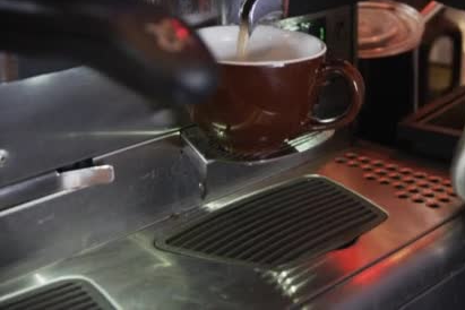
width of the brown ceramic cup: 8 cm
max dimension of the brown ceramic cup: 11 cm
